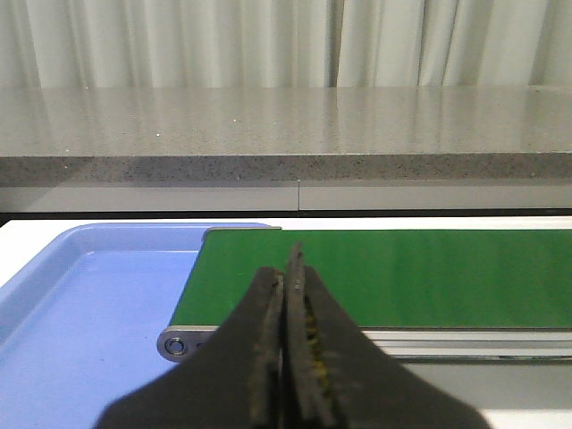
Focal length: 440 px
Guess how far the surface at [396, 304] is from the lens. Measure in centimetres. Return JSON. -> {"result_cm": 32.8}
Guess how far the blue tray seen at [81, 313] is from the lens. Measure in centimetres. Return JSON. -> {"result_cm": 42.7}
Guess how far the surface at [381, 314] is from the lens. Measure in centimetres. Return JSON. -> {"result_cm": 31.7}
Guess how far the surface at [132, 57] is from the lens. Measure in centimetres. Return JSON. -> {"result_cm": 114.7}
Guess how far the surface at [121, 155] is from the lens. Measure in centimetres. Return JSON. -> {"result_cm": 59.9}
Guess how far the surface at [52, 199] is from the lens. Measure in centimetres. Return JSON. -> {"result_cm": 62.8}
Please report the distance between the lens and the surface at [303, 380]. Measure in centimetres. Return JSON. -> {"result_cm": 7.3}
